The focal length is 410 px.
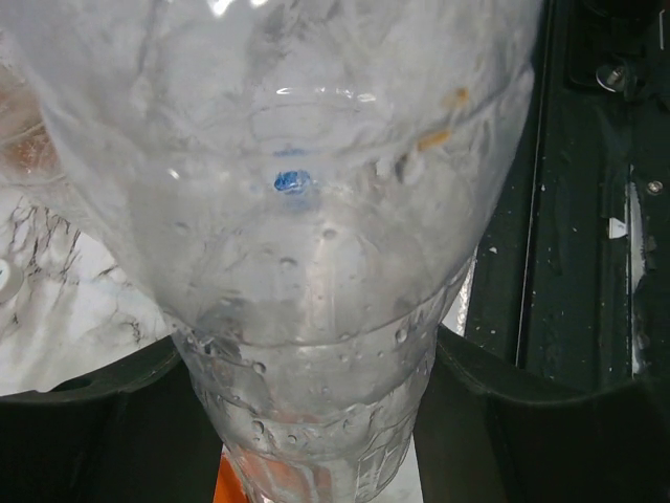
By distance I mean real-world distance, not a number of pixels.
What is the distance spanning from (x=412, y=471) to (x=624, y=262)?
194mm

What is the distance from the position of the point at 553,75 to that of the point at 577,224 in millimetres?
138

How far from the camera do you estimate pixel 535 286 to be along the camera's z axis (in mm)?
271

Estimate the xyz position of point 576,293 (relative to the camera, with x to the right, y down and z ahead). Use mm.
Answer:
(156, 24, 266)

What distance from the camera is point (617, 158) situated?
301 mm

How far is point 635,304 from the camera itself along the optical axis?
25.7cm

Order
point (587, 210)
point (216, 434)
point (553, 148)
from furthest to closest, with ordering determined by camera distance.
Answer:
point (553, 148) → point (587, 210) → point (216, 434)

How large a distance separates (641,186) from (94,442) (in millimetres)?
349

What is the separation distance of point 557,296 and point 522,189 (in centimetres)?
8.4

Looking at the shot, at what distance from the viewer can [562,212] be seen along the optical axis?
11.37 inches

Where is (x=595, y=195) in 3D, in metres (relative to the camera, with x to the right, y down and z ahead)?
(0.185, -0.044, 0.291)

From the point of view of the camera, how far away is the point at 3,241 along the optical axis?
0.292 m

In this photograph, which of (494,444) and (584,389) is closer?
(494,444)

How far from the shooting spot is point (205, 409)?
0.102 meters

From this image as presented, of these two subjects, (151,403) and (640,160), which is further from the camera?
(640,160)

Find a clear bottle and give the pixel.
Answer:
[303,262]

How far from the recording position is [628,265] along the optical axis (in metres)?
0.269

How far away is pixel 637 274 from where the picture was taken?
26.5 cm
